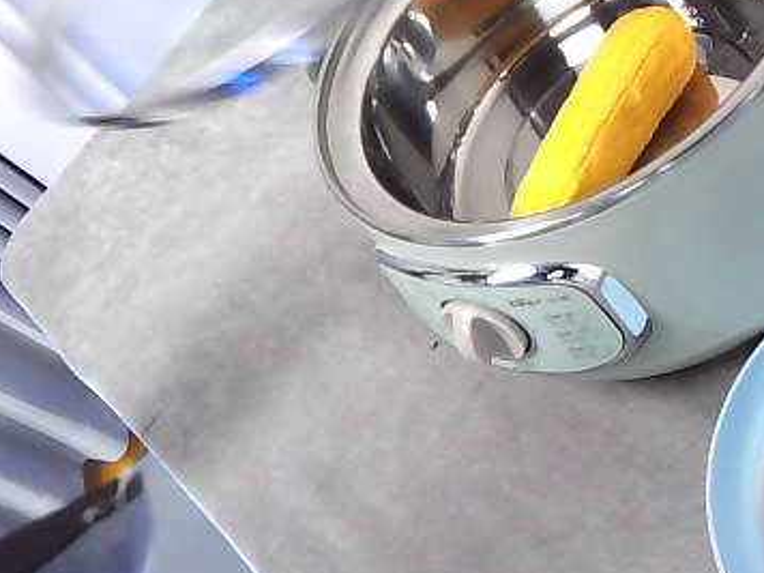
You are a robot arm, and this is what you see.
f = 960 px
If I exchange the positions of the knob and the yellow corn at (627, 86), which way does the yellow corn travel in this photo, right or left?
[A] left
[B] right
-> A
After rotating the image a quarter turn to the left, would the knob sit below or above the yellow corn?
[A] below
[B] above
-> A
